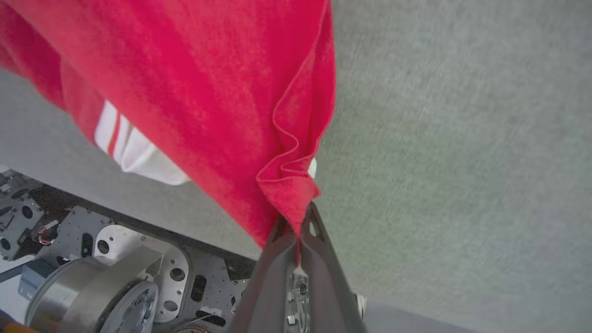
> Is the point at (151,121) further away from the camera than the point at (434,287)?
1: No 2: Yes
1
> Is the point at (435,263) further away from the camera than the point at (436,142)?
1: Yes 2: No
1
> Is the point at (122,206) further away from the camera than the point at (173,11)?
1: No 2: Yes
2
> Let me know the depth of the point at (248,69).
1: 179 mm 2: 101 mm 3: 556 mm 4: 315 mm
2
